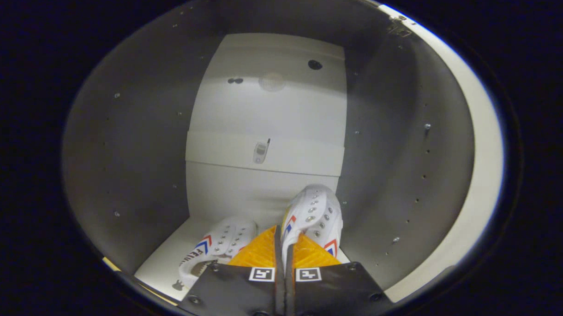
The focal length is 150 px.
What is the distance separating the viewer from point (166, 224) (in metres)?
0.192

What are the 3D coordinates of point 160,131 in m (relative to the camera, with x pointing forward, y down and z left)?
(0.182, -0.054, 0.195)

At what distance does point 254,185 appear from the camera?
0.298m

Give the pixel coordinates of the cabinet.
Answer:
[125,146]

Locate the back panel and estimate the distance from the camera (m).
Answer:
(264,109), 0.291 m

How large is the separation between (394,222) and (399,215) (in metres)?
0.012

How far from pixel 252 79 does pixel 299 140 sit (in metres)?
0.190

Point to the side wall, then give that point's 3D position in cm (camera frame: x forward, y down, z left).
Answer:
(393, 169), at (15.8, 1.5, -14.6)

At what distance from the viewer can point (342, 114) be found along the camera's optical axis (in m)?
0.308

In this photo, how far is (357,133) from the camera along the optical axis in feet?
0.862

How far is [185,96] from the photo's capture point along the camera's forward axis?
0.758 ft

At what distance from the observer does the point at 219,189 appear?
0.293 m

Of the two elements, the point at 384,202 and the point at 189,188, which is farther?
the point at 189,188

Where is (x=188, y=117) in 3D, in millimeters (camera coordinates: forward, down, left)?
(263, -101, 196)

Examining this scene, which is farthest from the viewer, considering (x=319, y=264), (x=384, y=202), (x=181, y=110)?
(x=181, y=110)

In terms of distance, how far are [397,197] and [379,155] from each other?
0.265 feet

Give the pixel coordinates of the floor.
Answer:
[167,261]

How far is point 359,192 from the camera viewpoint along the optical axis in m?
0.229

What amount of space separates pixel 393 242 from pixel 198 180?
14.38 inches

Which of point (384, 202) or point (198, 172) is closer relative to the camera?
point (384, 202)

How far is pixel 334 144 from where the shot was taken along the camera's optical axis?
308 millimetres
